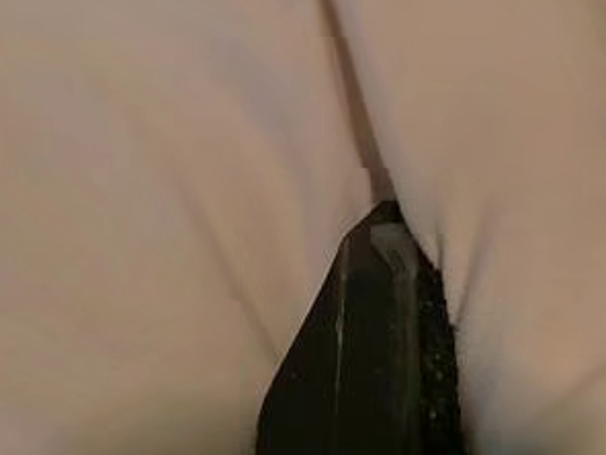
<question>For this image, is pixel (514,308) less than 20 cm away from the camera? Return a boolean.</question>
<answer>True</answer>
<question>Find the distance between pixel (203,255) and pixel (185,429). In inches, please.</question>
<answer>roughly 0.9 in</answer>
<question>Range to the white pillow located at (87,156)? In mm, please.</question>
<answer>It's roughly 103 mm from the lens.</answer>
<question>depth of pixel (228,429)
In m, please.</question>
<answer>0.081 m from the camera.</answer>
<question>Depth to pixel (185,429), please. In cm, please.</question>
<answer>Maybe 8.0 cm.</answer>
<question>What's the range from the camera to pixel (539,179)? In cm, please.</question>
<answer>8.3 cm from the camera.</answer>
